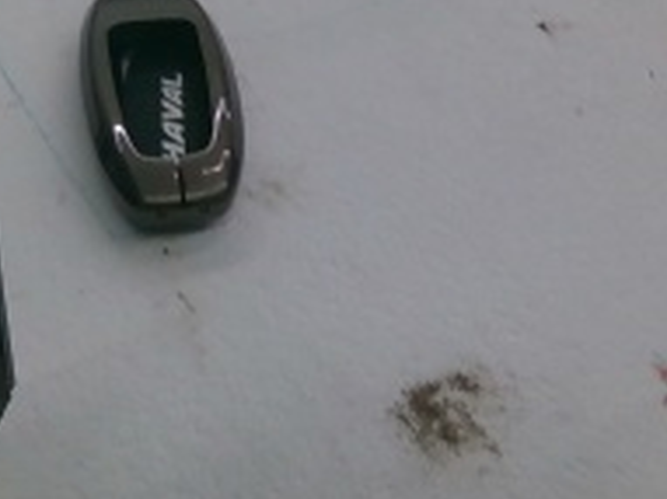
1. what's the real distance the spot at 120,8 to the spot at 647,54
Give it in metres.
0.178
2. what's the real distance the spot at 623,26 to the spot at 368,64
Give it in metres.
0.104
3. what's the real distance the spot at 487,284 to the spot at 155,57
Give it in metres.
0.106
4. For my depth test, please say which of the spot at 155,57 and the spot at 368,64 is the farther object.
spot at 368,64
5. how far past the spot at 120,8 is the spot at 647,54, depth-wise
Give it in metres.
0.053
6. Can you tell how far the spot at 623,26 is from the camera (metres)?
0.275
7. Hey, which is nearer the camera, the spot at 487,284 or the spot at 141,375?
spot at 141,375
